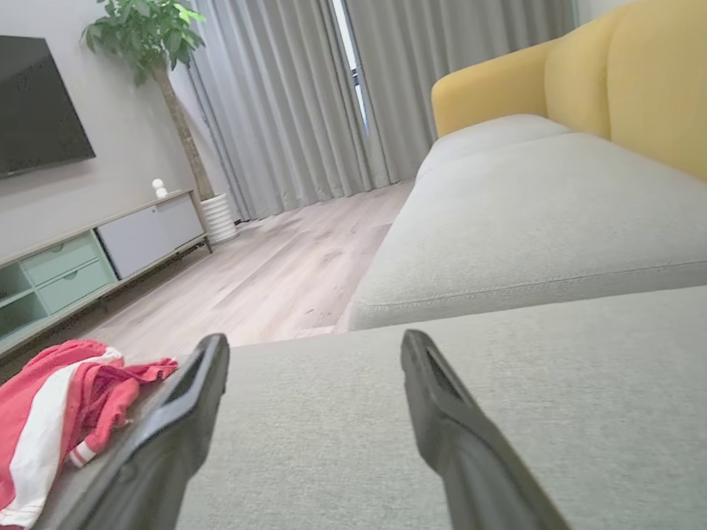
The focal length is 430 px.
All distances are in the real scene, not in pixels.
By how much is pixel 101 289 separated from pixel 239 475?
7.528ft

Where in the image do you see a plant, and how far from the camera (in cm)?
(145, 9), 278.0 cm

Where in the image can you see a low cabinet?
(13, 304)

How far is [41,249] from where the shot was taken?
1.89m

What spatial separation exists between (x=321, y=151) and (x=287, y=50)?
2.677 ft

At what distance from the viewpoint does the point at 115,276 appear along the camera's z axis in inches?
89.75

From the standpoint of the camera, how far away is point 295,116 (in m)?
3.71

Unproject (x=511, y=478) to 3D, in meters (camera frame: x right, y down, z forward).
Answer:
(0.025, 0.033, 0.066)

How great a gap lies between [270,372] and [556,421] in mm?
254

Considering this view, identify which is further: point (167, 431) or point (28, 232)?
point (28, 232)

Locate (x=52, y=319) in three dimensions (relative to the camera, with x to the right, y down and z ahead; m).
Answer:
(-1.434, 0.255, 1.880)

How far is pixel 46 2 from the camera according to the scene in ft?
8.43

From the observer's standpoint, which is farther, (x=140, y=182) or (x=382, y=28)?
(x=382, y=28)

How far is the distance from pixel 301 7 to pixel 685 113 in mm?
3234

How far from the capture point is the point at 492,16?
318.3cm

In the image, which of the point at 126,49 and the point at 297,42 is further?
the point at 297,42

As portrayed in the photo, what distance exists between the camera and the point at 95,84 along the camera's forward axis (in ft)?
9.23

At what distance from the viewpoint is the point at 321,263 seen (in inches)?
81.76

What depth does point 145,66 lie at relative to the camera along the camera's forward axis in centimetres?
310.0
